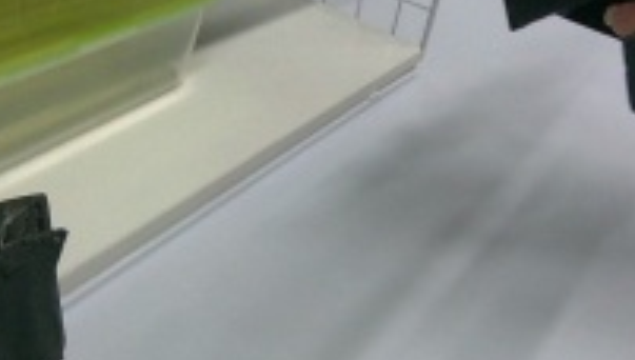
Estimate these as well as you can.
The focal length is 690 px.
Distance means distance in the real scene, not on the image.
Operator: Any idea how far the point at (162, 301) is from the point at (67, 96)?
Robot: Straight line: 8.7 cm.
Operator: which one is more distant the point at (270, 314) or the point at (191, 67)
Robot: The point at (191, 67) is farther.
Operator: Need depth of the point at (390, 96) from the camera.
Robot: Around 38.4 cm.
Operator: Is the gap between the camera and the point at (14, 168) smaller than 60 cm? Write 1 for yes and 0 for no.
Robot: 1
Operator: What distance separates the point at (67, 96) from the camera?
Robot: Close to 26.1 cm.
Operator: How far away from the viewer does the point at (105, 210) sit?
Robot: 25.1 cm from the camera.
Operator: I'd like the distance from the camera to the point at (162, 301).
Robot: It's roughly 24.0 cm from the lens.
